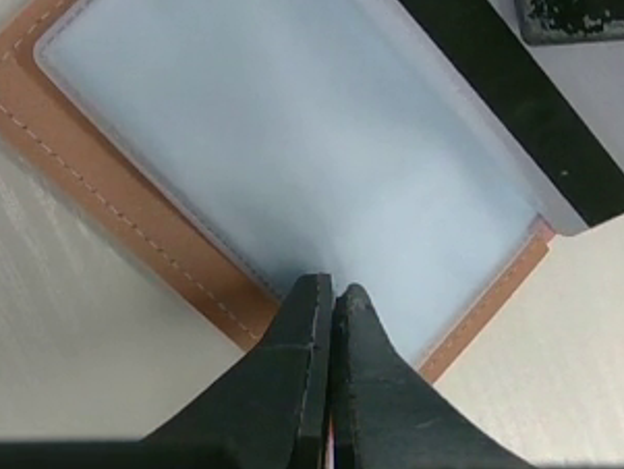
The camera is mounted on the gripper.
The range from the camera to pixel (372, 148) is 15.2 centimetres.
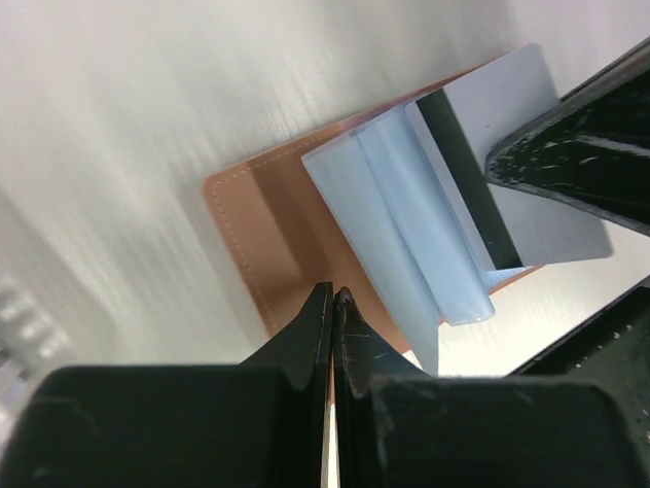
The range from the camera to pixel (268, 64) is 15.0 centimetres.
